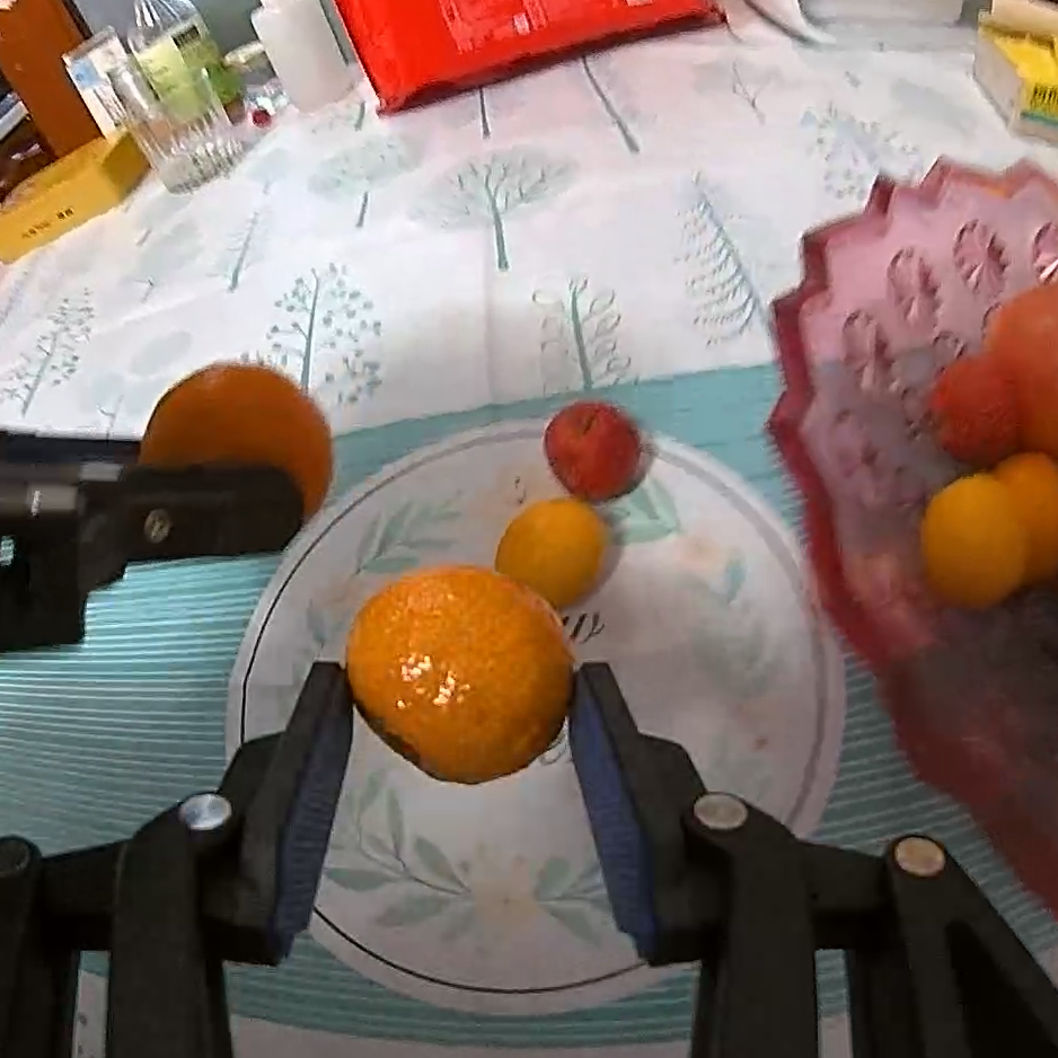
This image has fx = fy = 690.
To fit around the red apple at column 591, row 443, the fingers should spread 3.3 cm.
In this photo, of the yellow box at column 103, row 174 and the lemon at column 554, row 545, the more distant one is the yellow box.
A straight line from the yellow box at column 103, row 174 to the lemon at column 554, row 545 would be 58.0 cm long.
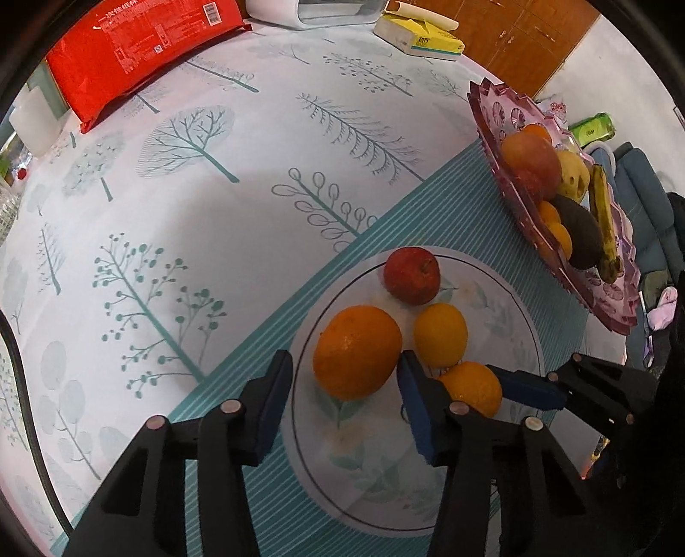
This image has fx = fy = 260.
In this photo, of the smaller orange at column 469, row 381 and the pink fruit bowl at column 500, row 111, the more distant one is the pink fruit bowl.
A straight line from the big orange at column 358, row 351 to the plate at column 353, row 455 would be 7.2 cm long.
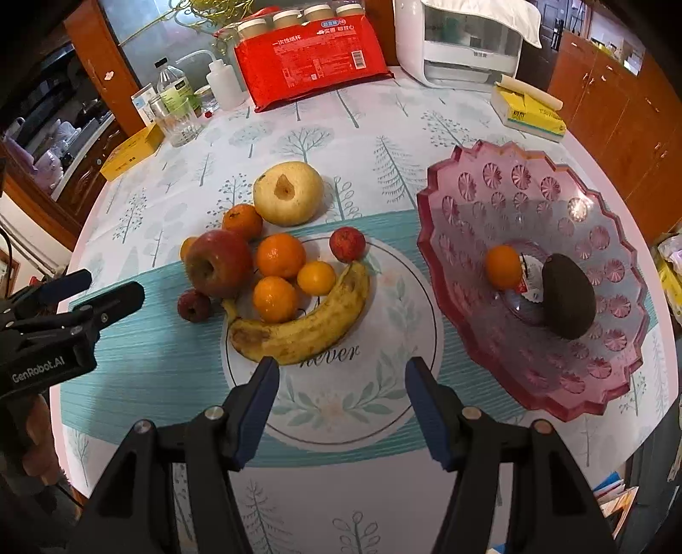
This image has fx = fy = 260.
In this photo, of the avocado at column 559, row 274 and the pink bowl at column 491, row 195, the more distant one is the pink bowl.
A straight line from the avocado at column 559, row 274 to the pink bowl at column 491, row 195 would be 11.1 cm long.
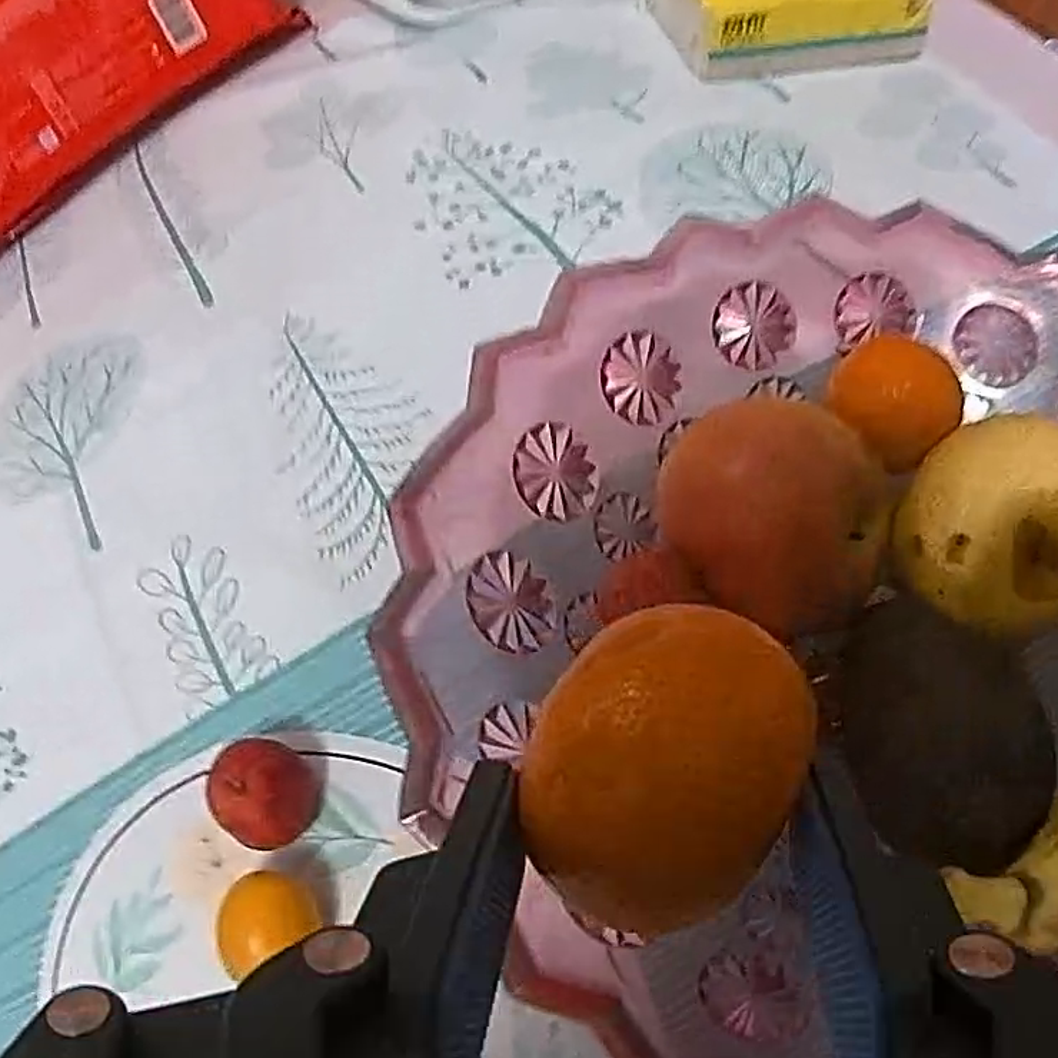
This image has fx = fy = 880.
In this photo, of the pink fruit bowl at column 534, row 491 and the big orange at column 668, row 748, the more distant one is the pink fruit bowl.
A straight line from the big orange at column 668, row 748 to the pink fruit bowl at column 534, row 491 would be 16.1 cm long.
